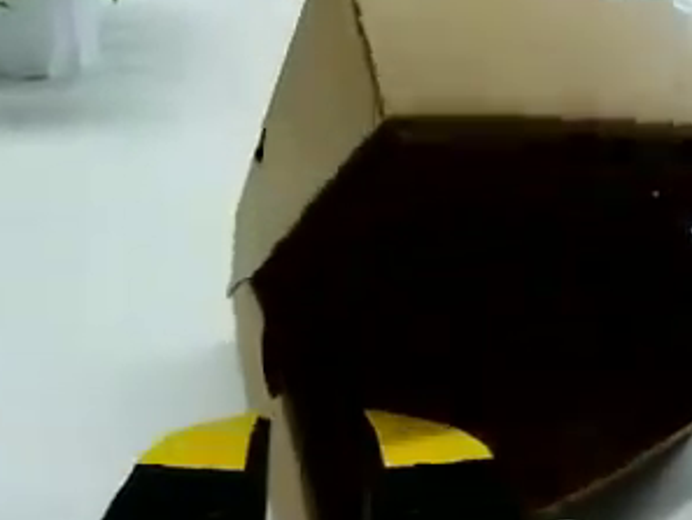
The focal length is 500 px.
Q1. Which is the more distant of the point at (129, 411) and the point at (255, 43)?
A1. point at (255, 43)

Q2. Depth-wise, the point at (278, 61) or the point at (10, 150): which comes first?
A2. point at (10, 150)

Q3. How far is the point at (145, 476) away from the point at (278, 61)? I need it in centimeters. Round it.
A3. 55

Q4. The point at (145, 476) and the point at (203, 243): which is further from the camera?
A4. point at (203, 243)

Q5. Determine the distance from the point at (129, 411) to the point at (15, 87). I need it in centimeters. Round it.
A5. 40

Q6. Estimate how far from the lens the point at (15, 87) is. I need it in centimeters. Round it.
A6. 42

